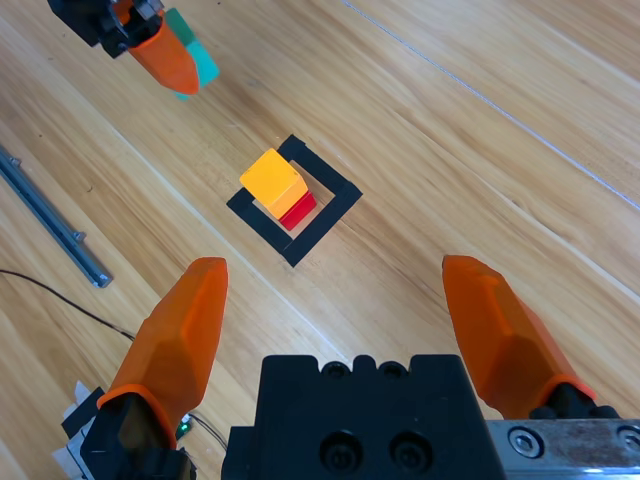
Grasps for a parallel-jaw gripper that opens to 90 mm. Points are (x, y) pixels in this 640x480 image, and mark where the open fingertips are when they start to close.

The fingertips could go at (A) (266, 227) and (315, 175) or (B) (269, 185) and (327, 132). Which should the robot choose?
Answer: A

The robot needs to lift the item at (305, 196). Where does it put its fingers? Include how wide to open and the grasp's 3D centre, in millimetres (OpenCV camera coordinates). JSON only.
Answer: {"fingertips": [[254, 213], [303, 166]], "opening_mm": 62, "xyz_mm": [-37, -53, 356]}

